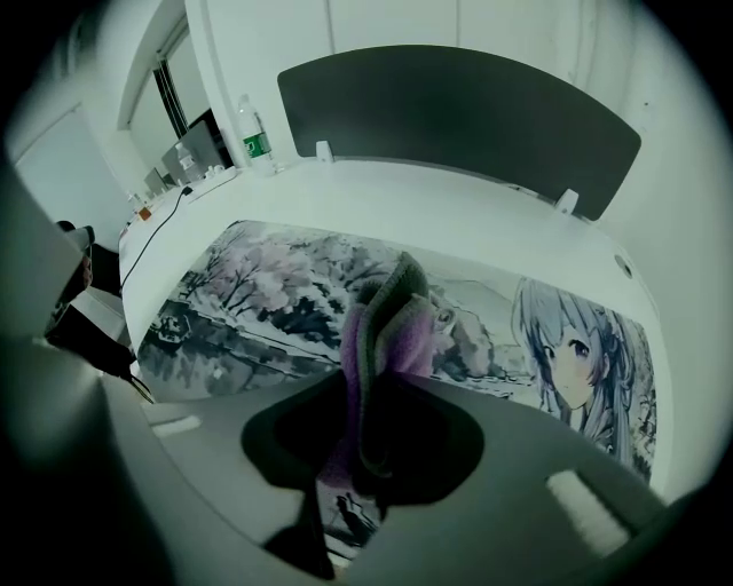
**Question:** Does pixel (517,191) lie farther from the camera than pixel (377,318)? (yes/no)
**Answer:** Yes

**Question:** Does pixel (210,259) lie farther from the camera than pixel (513,293)? (yes/no)
**Answer:** Yes

**Question:** What is the depth value of pixel (439,278)? Report lengths in inches. Round it. Use a full sentence.
**Answer:** The range from the camera to pixel (439,278) is 7 in.

**Question:** What's the camera's distance to pixel (438,303)? Report lengths in inches. Round it. Use a full sentence.
**Answer:** Pixel (438,303) has a depth from the camera of 6 in.

**Question:** Can you tell if pixel (517,324) is more than 4 in away from the camera? (yes/no)
**Answer:** Yes

**Question:** what's the real distance pixel (513,293) to pixel (439,278)
Report lengths in inches. Round it. Use a full sentence.
**Answer:** The 3D distance between pixel (513,293) and pixel (439,278) comes to 3 in.

